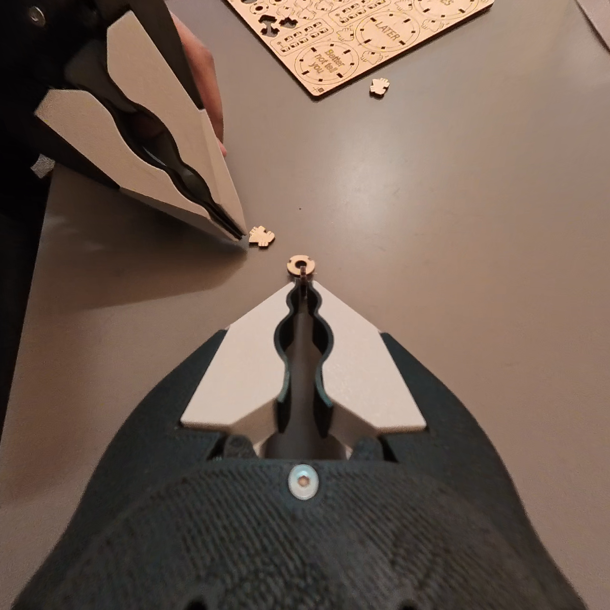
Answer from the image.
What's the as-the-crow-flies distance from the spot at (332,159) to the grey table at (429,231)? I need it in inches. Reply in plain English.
About 3.5 in apart.
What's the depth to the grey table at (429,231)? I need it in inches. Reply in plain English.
Depth: 6.5 in.
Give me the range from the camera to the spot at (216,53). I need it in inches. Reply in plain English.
The depth is 9.2 in.
